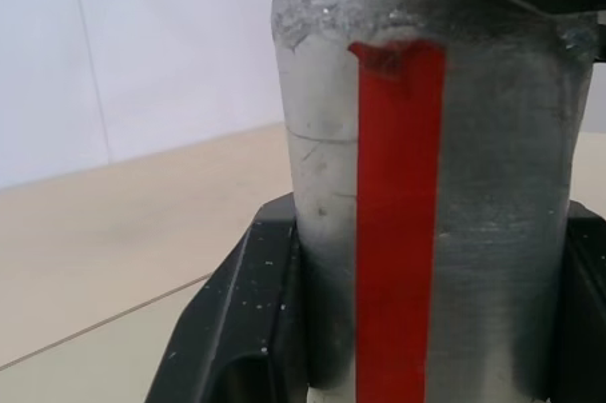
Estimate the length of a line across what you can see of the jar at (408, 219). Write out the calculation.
Actual span ≈ 3.6 cm
Endpoints: (296, 205), (562, 239)
Apparent span = √((562 − 296)² + (239 − 205)²) = 268 px
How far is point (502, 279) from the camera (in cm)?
6.6
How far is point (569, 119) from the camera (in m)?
0.064
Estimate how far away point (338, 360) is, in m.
0.073
